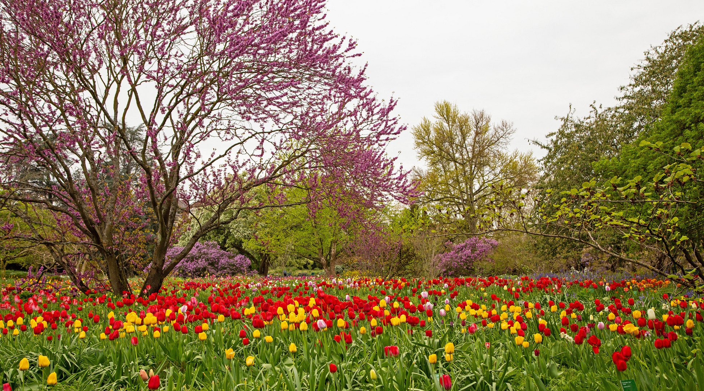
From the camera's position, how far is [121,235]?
6508mm

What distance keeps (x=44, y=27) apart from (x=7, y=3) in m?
0.66

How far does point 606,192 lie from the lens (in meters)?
4.19

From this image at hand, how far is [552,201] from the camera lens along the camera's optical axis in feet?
47.9

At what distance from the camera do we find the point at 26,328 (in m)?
3.35

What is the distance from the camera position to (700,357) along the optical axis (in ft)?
7.22

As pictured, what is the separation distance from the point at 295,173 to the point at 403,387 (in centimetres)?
516

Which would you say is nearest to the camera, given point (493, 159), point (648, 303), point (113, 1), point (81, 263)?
point (648, 303)

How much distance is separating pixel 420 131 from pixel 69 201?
2116 cm

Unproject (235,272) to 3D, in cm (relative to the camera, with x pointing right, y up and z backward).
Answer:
(-627, -410, -2022)

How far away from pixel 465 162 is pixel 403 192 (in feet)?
60.0

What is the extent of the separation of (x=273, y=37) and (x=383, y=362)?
14.4 ft

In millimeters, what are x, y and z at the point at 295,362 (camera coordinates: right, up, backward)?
(-378, -1113, -2508)

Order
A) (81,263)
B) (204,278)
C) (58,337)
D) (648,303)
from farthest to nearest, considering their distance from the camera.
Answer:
1. (204,278)
2. (81,263)
3. (648,303)
4. (58,337)

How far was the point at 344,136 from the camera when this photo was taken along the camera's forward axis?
5.91 m

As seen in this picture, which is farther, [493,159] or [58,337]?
[493,159]

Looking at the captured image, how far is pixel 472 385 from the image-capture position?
7.18 feet

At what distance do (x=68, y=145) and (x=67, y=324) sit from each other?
303 cm

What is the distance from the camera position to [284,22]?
5449 millimetres

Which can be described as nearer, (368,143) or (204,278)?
(368,143)

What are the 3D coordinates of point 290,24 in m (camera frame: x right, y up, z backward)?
(-0.87, 2.42, -5.34)

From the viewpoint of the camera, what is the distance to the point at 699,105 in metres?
7.20

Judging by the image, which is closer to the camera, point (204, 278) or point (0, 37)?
point (0, 37)
